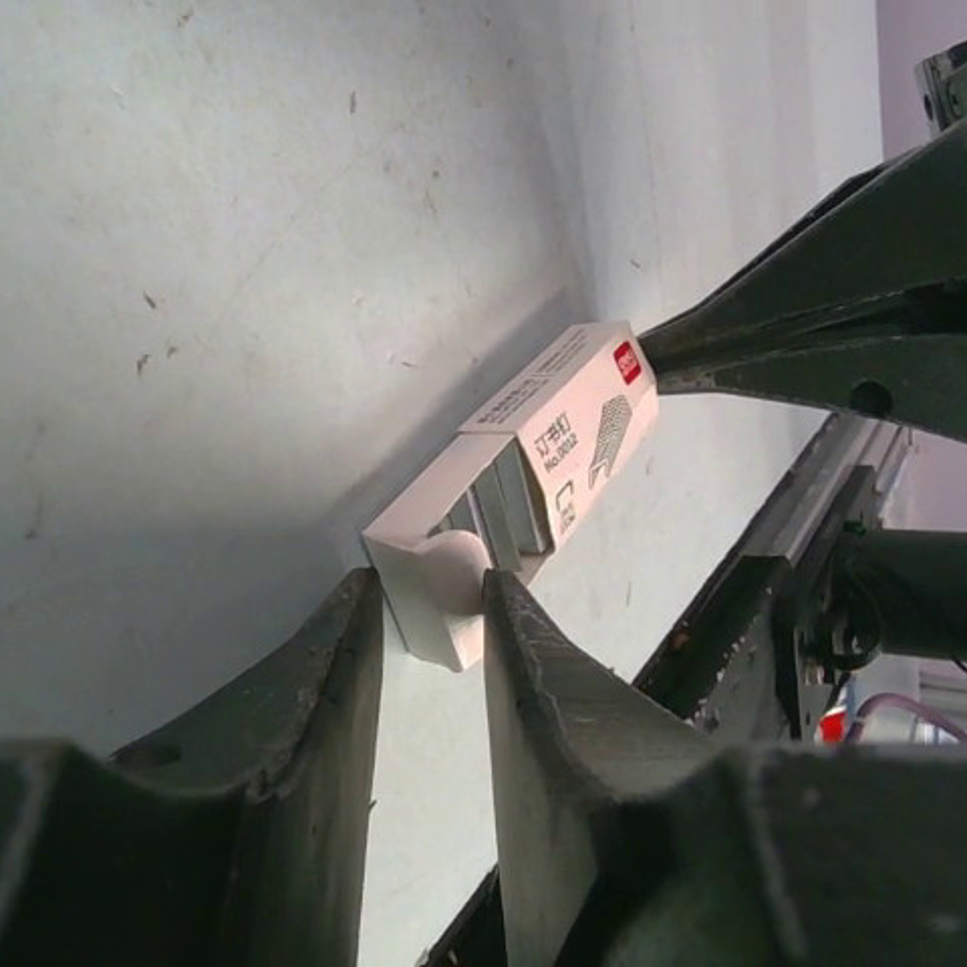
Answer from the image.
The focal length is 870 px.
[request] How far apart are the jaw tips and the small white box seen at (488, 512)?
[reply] 1.9 centimetres.
